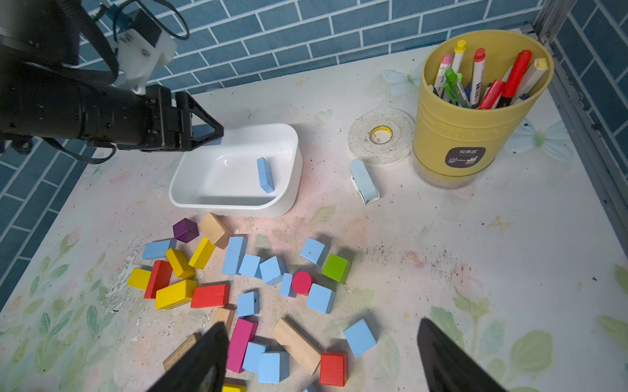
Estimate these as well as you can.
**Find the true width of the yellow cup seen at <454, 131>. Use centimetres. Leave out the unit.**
11.7

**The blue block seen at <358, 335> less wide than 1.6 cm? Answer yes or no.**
No

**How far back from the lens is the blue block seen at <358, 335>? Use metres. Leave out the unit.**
0.271

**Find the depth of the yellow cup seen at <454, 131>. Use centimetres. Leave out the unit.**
24.5

